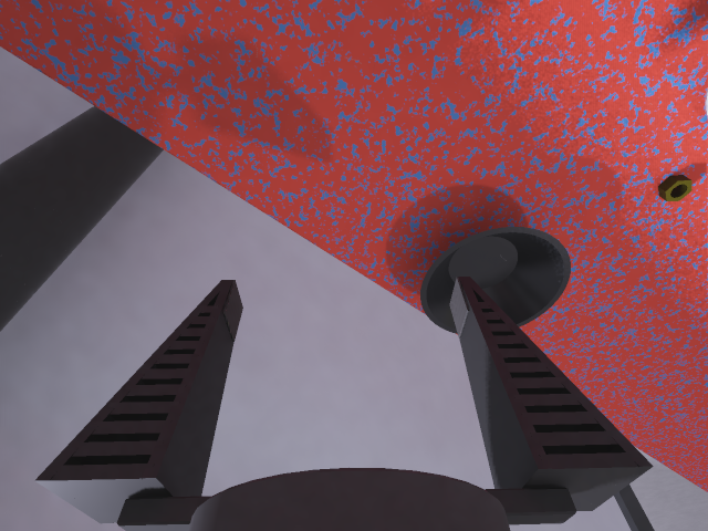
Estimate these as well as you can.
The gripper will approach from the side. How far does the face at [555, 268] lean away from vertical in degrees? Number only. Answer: 39
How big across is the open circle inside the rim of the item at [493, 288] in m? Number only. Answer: 0.080
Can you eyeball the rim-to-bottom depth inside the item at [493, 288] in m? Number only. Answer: 0.022
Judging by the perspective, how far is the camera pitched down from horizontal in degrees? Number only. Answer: 50
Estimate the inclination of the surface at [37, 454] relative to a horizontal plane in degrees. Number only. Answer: 90
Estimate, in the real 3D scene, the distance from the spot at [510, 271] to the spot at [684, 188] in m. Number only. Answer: 0.101
